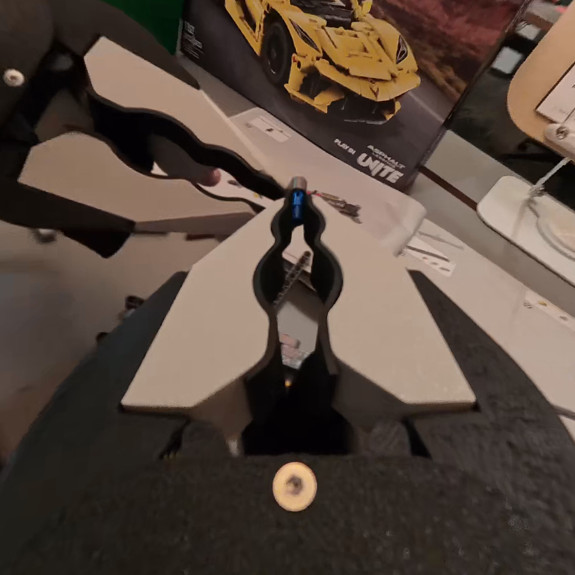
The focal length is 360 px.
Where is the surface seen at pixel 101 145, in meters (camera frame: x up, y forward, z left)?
(0.054, 0.130, 0.069)

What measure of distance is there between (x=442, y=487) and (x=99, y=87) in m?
0.159

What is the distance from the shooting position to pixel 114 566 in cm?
4.9

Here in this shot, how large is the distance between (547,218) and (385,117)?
0.281m

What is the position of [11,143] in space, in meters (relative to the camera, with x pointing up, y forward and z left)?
(0.053, 0.126, 0.098)

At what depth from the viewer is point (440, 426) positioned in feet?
0.208

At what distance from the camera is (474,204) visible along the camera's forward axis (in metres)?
0.465

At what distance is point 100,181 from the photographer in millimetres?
131

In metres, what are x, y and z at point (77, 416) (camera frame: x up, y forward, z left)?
(-0.021, 0.068, 0.036)

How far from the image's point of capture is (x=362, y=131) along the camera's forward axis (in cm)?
39.8

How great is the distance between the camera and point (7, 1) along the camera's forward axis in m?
0.119

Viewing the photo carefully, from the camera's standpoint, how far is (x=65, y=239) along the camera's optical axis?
28.8 centimetres

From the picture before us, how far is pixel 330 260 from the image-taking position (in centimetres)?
9.8

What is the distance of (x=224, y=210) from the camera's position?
0.143 metres
